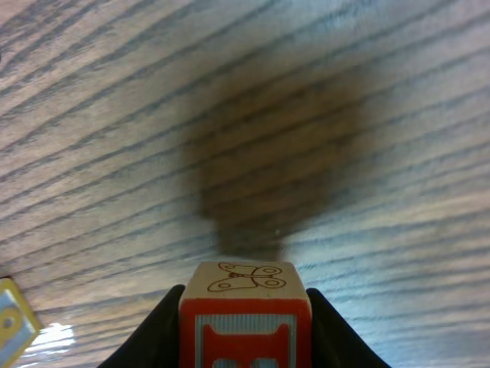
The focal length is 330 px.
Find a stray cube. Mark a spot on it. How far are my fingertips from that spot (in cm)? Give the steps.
Where the fingertips would meet: at (254, 304), depth ≈ 9.5 cm
Stray cube: at (245, 316), depth ≈ 7.3 cm
Forward = object depth - fingertip depth = 7.3 - 9.5 = -2.2 cm
Right of the fingertips ≈ -0.2 cm
Down from the fingertips ≈ -0.5 cm
Distance = √(forward² + right² + down²) = √((-2.2)² + (-0.2)² + (-0.5)²) = 2.3 cm
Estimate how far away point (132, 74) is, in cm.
10.4
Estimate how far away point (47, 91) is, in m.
0.11
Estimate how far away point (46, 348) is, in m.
0.15
